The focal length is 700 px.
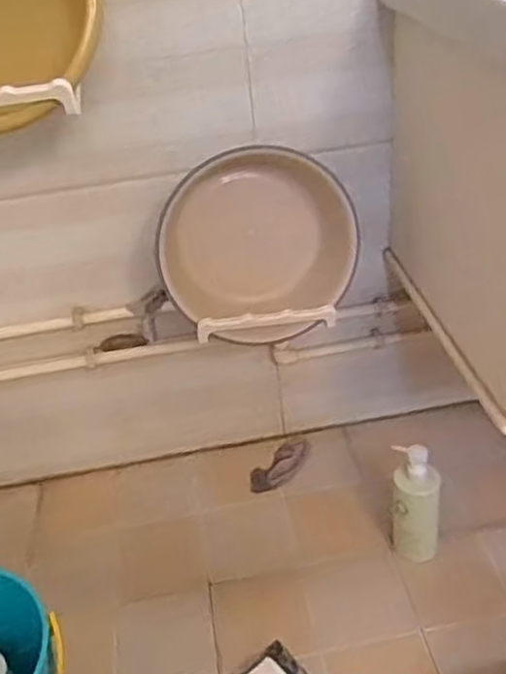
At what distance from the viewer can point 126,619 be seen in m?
1.071

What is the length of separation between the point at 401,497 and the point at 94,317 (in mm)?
567

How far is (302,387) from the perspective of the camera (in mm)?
1355

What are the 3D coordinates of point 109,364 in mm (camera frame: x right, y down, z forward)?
(-254, 48, 1234)

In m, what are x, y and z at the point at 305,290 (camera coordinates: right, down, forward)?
(0.083, -0.074, 1.106)

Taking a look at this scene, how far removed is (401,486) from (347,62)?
64.2cm

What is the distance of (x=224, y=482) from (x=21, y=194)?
0.631 metres

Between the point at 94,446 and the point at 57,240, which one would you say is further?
the point at 94,446

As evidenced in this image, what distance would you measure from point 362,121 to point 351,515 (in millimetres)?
664

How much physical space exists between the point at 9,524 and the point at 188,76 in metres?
0.847

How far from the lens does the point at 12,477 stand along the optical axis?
140.4cm

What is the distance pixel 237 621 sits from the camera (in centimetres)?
109.5

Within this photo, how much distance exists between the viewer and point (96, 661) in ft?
3.353

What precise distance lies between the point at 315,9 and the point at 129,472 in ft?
2.943

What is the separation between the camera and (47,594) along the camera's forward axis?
3.653 feet

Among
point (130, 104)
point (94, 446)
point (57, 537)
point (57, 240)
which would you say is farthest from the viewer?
point (94, 446)

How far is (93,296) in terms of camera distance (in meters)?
1.182

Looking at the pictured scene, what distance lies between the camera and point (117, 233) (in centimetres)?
112.8

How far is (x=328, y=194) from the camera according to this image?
1071 millimetres

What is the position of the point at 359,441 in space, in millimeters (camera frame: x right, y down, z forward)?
(206, 202, 1354)

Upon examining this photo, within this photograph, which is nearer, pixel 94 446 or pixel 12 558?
pixel 12 558

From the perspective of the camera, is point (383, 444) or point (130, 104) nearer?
point (130, 104)

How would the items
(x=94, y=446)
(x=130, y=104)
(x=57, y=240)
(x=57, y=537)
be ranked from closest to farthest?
(x=130, y=104) → (x=57, y=240) → (x=57, y=537) → (x=94, y=446)
